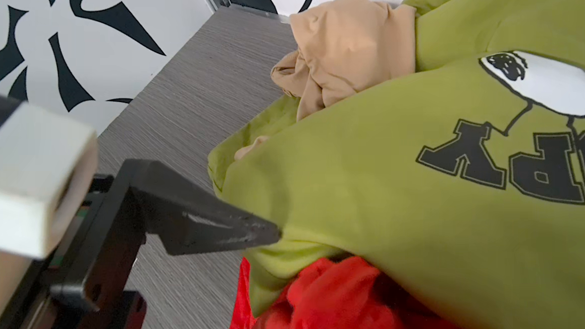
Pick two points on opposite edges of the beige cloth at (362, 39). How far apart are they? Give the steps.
Real span: about 17.0 cm
Edge pixels: (271, 77), (414, 18)
Apparent span = sqrt((414 - 271)^2 + (77 - 18)^2) = 155 px
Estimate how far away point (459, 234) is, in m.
0.176
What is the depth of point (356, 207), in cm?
20.2
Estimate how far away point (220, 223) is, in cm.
16.5
